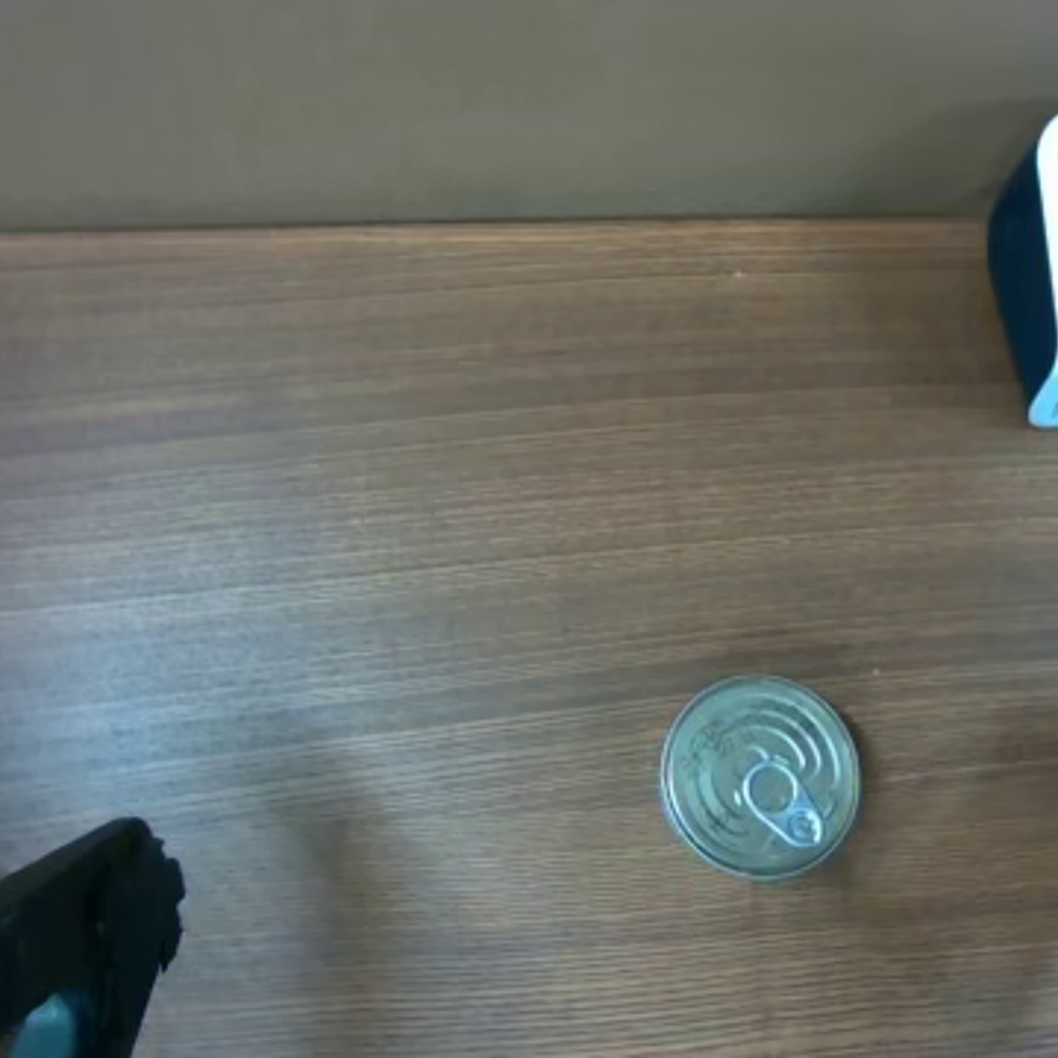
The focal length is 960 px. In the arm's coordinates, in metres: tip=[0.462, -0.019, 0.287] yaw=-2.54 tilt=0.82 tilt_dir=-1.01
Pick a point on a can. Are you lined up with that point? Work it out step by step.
Can: at (759, 777)
Going straight down, the gripper lands at: (609, 888)
Gap right in the image ≈ 0.055 m
Gap up in the image ≈ 0.040 m
Image right, in the arm's axes = (cos(yaw), sin(yaw)) = (cos(-2.54), sin(-2.54)) = (-0.824, -0.566)
Image up, in the arm's axes = (-sin(yaw), cos(yaw)) = (0.566, -0.824)
Move = gap right × image right + gap up × image up = 0.055 × (-0.824, -0.566) + 0.040 × (0.566, -0.824) = (-0.023, -0.064) m
Goal = tip + move = (0.462, -0.019) + (-0.023, -0.064) = (0.439, -0.083) m
Distance to move = √((-0.023)² + (-0.064)²) = 0.068 m
Lined up (within 0.02 m)? 0.068 ≥ 0.02, so no
